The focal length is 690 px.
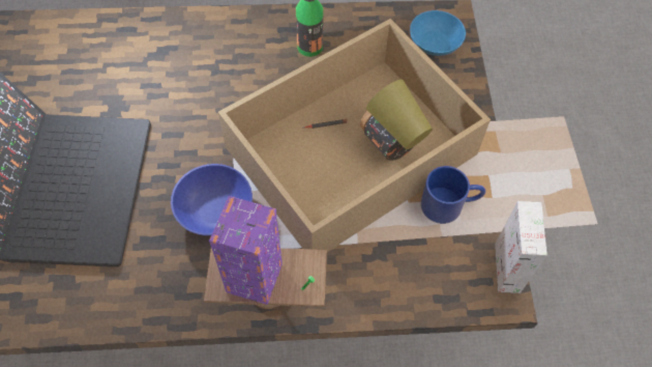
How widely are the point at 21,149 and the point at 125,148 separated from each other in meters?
0.188

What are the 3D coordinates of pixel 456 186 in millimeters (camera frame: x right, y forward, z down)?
(247, 1296, 5)

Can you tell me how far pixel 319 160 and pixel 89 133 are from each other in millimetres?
455

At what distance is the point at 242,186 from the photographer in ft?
4.252

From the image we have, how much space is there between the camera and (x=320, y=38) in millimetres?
1455

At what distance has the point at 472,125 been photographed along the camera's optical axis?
4.124 ft

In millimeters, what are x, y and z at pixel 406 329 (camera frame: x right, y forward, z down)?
(139, 1190, 252)

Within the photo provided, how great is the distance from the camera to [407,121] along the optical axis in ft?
4.026

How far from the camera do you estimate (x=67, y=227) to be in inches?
49.87

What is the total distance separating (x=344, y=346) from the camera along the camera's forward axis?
6.033 ft

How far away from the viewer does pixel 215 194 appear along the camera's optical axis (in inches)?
51.71

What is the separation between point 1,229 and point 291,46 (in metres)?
0.682

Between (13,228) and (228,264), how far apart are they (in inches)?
19.08

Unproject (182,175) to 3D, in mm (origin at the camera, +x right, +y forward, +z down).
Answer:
(-276, 1338, -15)

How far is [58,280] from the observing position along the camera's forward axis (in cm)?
122.9

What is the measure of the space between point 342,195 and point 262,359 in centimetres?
69.8

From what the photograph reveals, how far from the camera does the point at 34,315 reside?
1.197 m

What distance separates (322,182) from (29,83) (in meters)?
0.651
